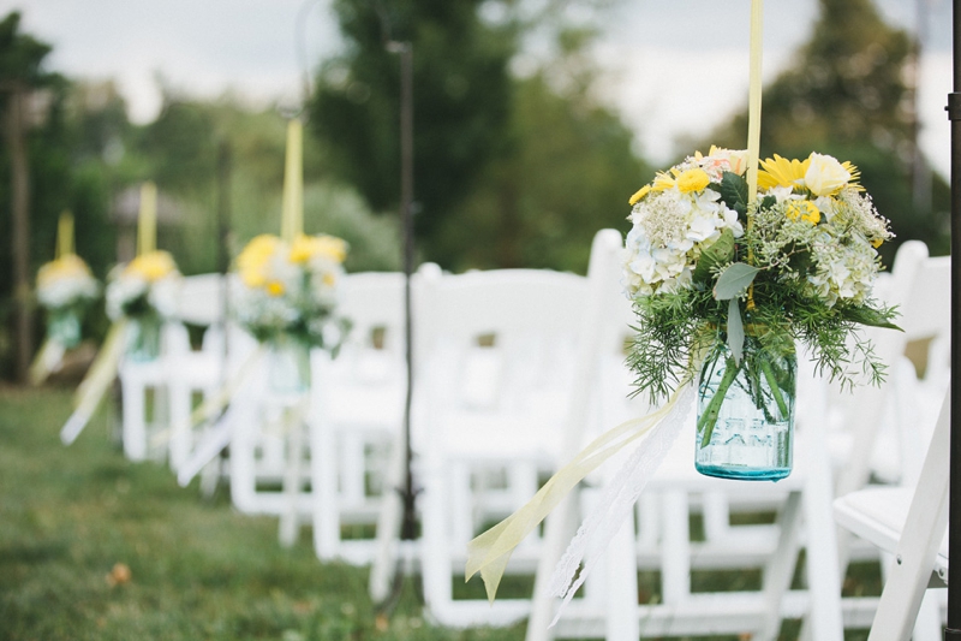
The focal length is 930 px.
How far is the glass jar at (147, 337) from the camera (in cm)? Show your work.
Opposite edges: (144, 315), (144, 361)
Physical size ≈ 27.5 cm
Size in pixels = 361 − 315 = 46 px
Distance = focal length × physical size ÷ size in pixels = 930 × 27.5 ÷ 46 = 556.0 cm
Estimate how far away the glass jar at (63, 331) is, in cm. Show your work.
Opposite edges: (66, 309), (65, 349)
Physical size ≈ 30.3 cm
Size in pixels = √((66 − 65)² + (349 − 309)²) = 40 px
Distance = focal length × physical size ÷ size in pixels = 930 × 30.3 ÷ 40 = 704.5 cm
